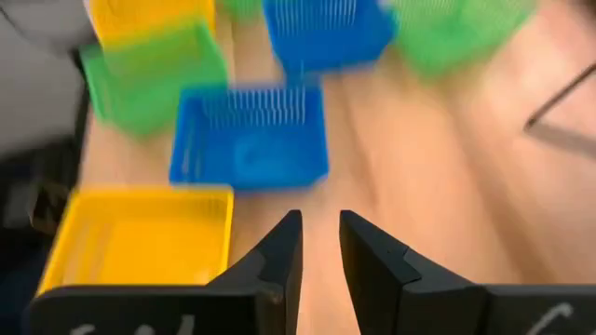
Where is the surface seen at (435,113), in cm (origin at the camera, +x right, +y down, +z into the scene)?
(16.3, -6.6, 35.0)

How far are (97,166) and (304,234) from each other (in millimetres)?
248

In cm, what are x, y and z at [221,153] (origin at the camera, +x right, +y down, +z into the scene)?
(-8.4, -1.9, 34.1)

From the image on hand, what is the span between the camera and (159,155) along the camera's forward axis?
344 mm

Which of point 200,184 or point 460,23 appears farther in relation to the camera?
point 460,23

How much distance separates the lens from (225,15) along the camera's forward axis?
0.424m

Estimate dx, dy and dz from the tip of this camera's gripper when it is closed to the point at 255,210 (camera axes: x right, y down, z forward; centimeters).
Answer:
(-5.2, 2.4, 20.5)

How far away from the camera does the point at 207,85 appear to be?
0.318 m

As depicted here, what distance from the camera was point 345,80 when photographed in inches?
14.66

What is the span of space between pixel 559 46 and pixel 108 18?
1.830 feet

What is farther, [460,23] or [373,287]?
[460,23]

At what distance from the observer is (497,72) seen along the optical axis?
0.368 metres

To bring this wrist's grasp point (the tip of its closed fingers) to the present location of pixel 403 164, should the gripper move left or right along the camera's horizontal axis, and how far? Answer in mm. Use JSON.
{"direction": "right", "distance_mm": 107}

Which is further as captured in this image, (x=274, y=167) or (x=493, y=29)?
(x=493, y=29)

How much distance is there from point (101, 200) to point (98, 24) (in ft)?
0.718

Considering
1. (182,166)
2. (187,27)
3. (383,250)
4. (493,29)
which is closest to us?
(383,250)

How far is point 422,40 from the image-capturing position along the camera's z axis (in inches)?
14.65

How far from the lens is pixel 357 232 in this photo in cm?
8.8

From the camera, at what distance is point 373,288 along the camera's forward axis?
77 millimetres

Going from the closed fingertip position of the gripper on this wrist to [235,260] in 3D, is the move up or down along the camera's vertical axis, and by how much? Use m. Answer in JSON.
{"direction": "down", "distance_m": 0.070}

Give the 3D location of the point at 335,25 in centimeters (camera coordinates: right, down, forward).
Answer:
(5.5, -19.5, 40.8)

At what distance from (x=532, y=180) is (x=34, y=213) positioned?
1.621ft

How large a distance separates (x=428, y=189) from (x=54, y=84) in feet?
1.578

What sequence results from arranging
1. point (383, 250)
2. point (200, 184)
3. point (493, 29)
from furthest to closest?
point (493, 29), point (200, 184), point (383, 250)

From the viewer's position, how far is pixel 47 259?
0.300m

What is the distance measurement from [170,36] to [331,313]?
1.141 feet

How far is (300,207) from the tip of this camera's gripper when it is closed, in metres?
0.206
